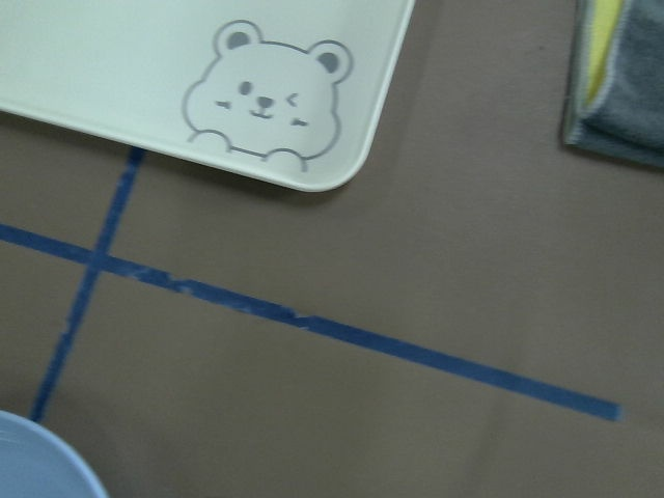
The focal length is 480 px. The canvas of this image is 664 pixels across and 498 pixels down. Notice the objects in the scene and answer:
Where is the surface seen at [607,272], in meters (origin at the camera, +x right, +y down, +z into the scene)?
(0.162, 0.015, 0.283)

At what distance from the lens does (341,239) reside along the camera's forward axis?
294 mm

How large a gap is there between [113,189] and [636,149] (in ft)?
1.06

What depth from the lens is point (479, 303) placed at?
0.28m

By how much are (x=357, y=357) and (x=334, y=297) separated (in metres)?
0.04

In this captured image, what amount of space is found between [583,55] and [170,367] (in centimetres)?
31.6

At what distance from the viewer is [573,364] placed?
0.904 ft

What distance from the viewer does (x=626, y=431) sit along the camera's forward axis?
26.9cm

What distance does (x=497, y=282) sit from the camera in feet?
0.94

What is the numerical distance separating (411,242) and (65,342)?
8.69 inches

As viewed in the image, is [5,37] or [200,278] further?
[5,37]

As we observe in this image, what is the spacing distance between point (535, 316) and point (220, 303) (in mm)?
188

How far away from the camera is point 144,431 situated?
0.931 ft

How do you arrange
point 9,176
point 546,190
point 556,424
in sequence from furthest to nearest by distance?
point 9,176 → point 546,190 → point 556,424

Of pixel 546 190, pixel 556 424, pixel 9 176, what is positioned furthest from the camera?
pixel 9 176

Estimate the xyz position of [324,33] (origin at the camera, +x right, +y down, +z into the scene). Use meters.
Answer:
(-0.006, -0.139, 0.312)

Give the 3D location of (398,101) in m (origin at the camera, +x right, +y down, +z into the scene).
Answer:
(0.042, -0.094, 0.307)

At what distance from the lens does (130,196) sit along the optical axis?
0.31 metres

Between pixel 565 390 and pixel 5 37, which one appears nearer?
pixel 565 390

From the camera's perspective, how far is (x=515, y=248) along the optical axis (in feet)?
0.94

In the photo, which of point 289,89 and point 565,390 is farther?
point 289,89

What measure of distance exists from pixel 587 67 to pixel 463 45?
7.7 cm

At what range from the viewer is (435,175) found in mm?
298
